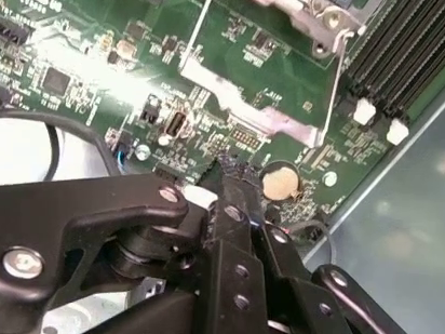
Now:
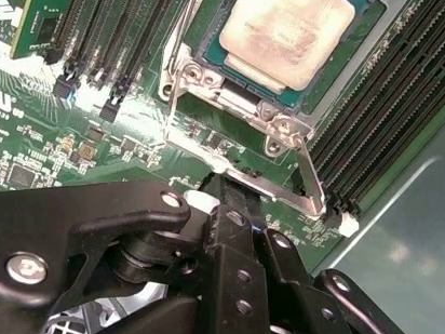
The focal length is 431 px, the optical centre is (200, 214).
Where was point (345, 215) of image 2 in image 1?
[393, 121]
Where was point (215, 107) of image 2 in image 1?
[260, 2]
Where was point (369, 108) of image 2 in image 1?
[425, 1]
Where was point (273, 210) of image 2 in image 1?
[316, 121]
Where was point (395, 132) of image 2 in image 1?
out of view
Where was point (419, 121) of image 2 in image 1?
out of view
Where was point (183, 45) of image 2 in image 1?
out of view
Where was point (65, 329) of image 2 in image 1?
hidden
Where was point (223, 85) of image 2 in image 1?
out of view
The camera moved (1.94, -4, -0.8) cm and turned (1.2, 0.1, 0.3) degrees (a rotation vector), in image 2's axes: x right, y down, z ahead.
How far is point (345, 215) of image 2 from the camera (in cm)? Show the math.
Match in image 1: (393, 121)
Lens distortion: small
Corrected for the turn = (393, 121) rotated by (-1.2, -0.1, -0.3) degrees = (391, 129)
Shift in y = 129 - 215 = -86 px
Pixels from centre = 129 - 214 = -85 px
Depth = (focal length * move down - pixels from centre * move ahead) / shift = (431 * (-4) - (-85) * (-0.8)) / (-86) = (-1724 - 68) / (-86) = -1792 / (-86) = 20.8 cm
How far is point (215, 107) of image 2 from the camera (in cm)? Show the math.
Match in image 1: (260, 2)
Lens distortion: small
Corrected for the turn = (260, 2) rotated by (-1.2, -0.1, -0.3) degrees = (258, 13)
Shift in y = 13 - 107 = -94 px
Pixels from centre = 13 - 214 = -201 px
Depth = (focal length * move down - pixels from centre * move ahead) / shift = (431 * (-4) - (-201) * (-0.8)) / (-94) = (-1724 - 160.8) / (-94) = -1884.8 / (-94) = 20.1 cm
